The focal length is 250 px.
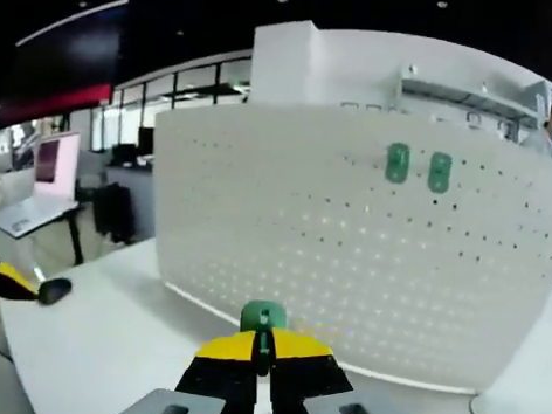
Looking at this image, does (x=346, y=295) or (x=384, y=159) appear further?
(x=346, y=295)

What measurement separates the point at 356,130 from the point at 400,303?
8.76 inches

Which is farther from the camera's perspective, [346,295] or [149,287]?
[149,287]

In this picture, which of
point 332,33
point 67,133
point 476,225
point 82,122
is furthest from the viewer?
point 82,122

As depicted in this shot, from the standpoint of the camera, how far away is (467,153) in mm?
210

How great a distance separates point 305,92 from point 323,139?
98.77 inches

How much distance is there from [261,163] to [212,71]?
4.251 m

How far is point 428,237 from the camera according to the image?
24.8 cm

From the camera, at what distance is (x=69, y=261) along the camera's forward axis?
1742 mm

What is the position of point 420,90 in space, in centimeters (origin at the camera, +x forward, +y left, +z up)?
(189.4, -139.2, 111.7)

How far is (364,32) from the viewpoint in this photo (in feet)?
7.262

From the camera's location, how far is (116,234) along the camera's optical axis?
7.747 ft

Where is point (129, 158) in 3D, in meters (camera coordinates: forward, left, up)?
(2.607, 1.777, 0.608)

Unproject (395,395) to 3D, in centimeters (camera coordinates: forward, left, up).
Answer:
(26.1, -18.7, -28.2)

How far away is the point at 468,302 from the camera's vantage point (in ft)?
0.751

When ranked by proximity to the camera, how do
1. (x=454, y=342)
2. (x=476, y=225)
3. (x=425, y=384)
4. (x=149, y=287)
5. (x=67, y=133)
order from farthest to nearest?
1. (x=67, y=133)
2. (x=149, y=287)
3. (x=425, y=384)
4. (x=454, y=342)
5. (x=476, y=225)

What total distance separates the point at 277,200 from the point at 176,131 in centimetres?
22.8

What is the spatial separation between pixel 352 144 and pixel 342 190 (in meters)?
0.056

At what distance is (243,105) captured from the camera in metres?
0.328

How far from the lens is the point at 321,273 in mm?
320

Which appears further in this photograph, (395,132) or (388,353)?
(388,353)

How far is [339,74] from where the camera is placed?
248.2 centimetres
